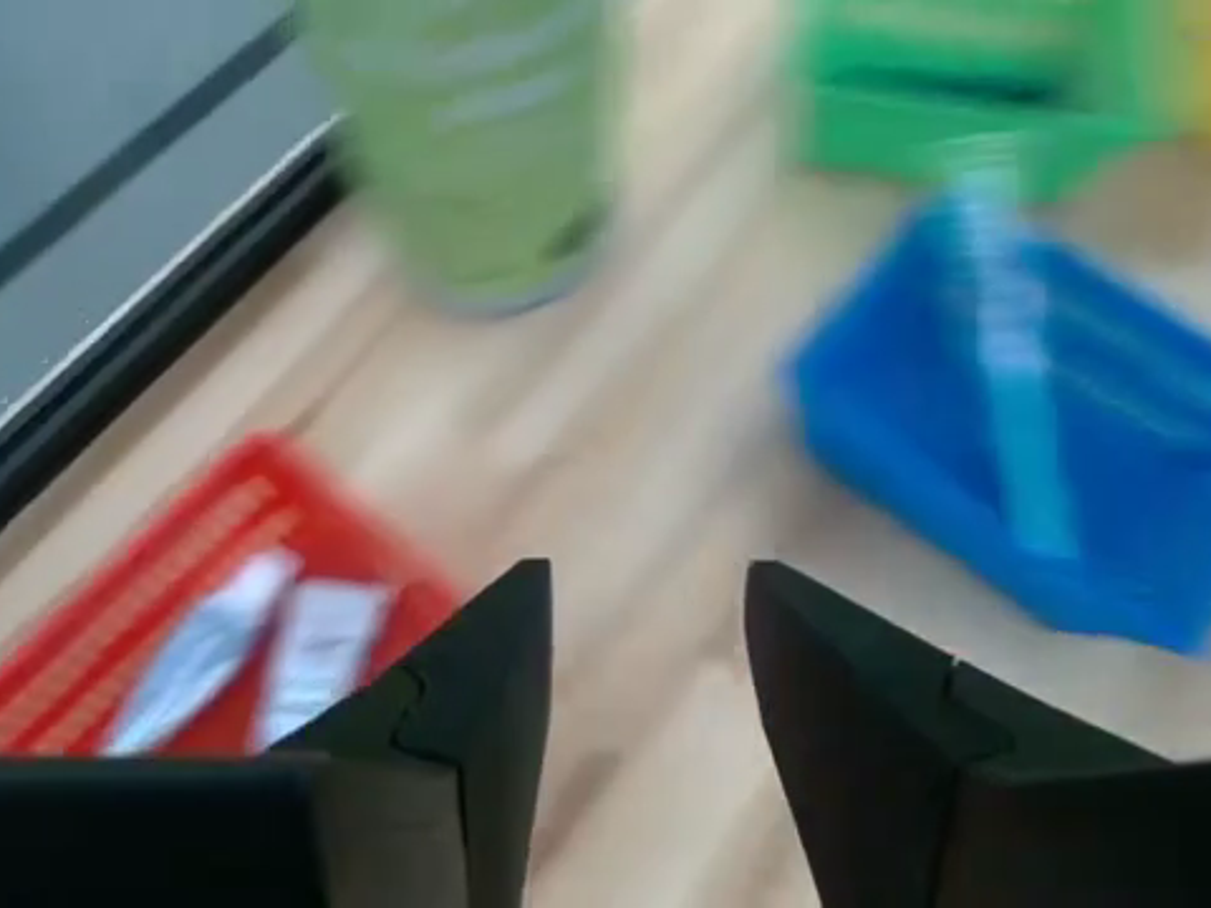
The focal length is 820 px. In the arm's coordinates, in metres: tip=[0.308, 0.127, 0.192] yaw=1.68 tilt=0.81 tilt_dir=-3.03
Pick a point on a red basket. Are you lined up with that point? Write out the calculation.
Red basket: at (44, 694)
Where the gripper would land if lowered straight down: (613, 766)
Offset right in the picture ≈ -0.186 m
Offset up in the picture ≈ 0.017 m
Picture right, in the arm's axes = (cos(yaw), sin(yaw)) = (cos(1.68), sin(1.68)) = (-0.109, 0.994)
Picture up, in the arm's axes = (-sin(yaw), cos(yaw)) = (-0.994, -0.109)
Move = offset right × picture right + offset up × picture up = -0.186 × (-0.109, 0.994) + 0.017 × (-0.994, -0.109) = (0.003, -0.187) m
Goal = tip + move = (0.308, 0.127) + (0.003, -0.187) = (0.311, -0.060) m
Length of the move = √(0.003² + (-0.187)²) = 0.187 m
Lined up (within 0.02 m)? 0.187 ≥ 0.02, so no
